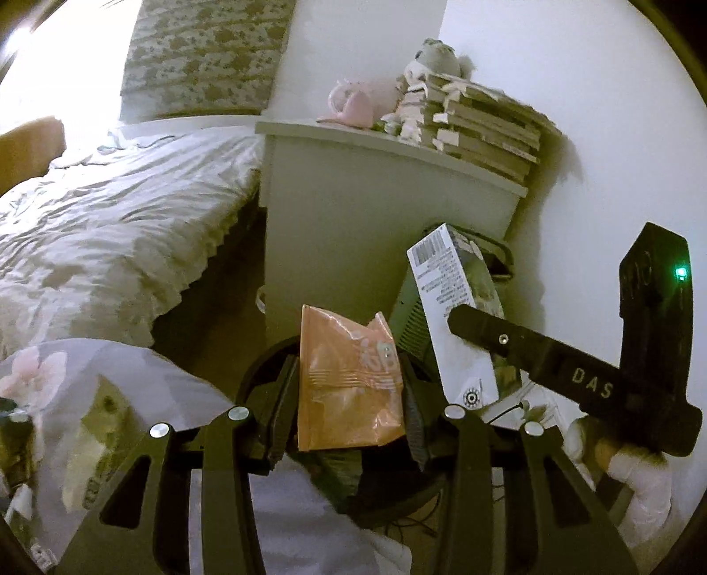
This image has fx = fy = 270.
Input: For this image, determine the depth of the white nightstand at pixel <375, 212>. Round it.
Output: around 21 inches
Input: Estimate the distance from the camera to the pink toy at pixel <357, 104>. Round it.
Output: around 24 inches
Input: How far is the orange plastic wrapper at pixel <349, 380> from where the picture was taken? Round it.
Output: around 4 inches
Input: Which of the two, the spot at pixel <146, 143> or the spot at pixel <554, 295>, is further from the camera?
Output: the spot at pixel <146, 143>
